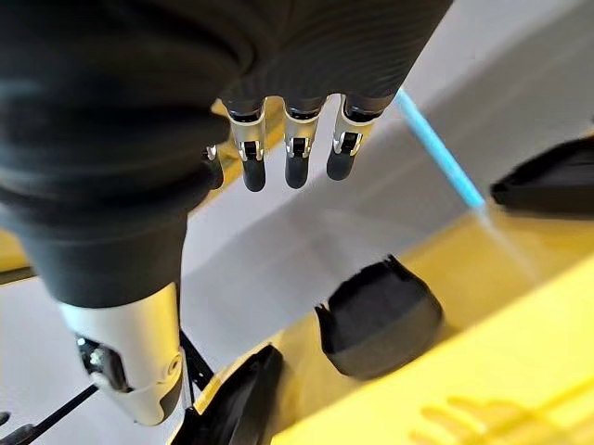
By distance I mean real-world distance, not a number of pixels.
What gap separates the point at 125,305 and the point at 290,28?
0.227 ft

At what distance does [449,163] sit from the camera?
68.2 cm

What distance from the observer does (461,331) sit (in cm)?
26.1

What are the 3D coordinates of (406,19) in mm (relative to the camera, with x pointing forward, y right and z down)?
(66, 28, -49)

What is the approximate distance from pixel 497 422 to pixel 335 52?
21.9cm

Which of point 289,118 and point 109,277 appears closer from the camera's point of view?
point 109,277

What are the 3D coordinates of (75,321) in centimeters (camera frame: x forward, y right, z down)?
(6.7, -4.7, 1.9)

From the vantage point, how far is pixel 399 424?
0.220m

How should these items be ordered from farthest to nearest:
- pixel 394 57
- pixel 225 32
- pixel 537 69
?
pixel 537 69 → pixel 394 57 → pixel 225 32

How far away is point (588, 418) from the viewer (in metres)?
0.146

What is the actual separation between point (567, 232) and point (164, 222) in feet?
1.213

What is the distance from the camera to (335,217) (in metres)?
0.770

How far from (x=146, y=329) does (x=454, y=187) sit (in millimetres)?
790

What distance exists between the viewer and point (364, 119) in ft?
0.437

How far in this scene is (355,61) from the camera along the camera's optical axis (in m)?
0.076

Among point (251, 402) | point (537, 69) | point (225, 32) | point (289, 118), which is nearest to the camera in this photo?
point (225, 32)

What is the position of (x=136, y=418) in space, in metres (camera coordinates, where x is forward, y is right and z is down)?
(0.089, -0.044, 0.055)

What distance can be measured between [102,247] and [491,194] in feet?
1.573

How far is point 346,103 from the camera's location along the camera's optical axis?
0.412ft

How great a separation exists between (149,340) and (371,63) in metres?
0.091

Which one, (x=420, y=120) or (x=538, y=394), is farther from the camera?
(x=420, y=120)

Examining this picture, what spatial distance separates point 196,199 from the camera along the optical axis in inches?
2.56

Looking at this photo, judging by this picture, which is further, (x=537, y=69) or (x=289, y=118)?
(x=537, y=69)
